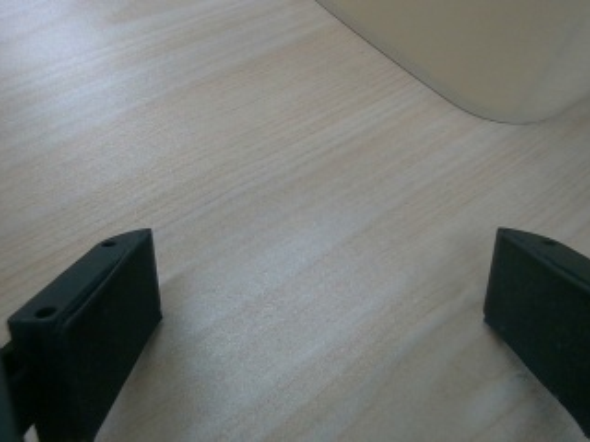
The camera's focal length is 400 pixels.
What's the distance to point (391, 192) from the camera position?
I'd say 0.121 m.
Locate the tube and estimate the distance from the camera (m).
I can't answer that: there isn't a tube in the photo.
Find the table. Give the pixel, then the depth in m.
(270, 185), 0.121 m
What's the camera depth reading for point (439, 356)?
The camera is 0.097 m from point (439, 356).
